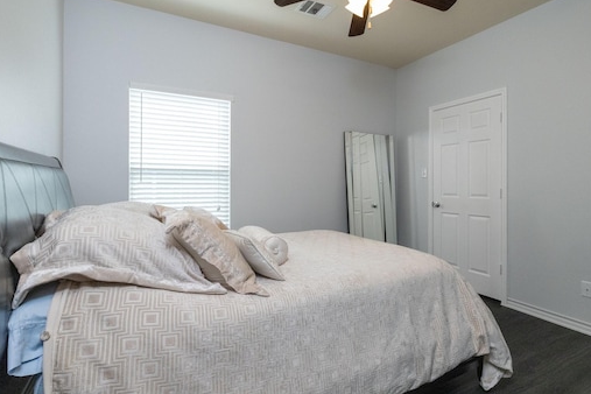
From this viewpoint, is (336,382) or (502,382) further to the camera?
(502,382)

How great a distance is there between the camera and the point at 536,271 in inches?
111

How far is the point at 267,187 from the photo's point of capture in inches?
142

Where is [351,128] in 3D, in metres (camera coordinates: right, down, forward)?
(0.73, -0.87, 4.10)

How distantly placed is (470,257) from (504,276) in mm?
427

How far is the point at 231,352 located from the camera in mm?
1161

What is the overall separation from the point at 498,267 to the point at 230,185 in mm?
2885

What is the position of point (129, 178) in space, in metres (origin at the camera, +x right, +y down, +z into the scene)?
(-1.49, -0.16, 3.09)

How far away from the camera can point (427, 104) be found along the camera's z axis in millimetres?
3928

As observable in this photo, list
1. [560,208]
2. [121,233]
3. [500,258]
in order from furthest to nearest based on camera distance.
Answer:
1. [500,258]
2. [560,208]
3. [121,233]

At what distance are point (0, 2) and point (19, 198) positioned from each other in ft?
2.94

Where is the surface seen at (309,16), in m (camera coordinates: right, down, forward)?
(0.15, -1.72, 3.08)

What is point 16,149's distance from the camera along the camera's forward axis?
4.85 ft

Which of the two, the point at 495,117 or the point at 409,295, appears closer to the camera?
the point at 409,295

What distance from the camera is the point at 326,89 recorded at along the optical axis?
3923mm

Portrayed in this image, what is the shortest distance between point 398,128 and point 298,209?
1861mm

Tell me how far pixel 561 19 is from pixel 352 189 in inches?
101

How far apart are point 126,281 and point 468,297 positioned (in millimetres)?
1697

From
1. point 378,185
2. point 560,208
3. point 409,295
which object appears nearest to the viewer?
point 409,295

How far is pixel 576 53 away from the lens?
98.8 inches

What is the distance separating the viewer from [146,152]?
3145mm

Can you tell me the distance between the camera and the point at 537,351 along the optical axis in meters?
2.20

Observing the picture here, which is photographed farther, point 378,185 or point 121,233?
point 378,185
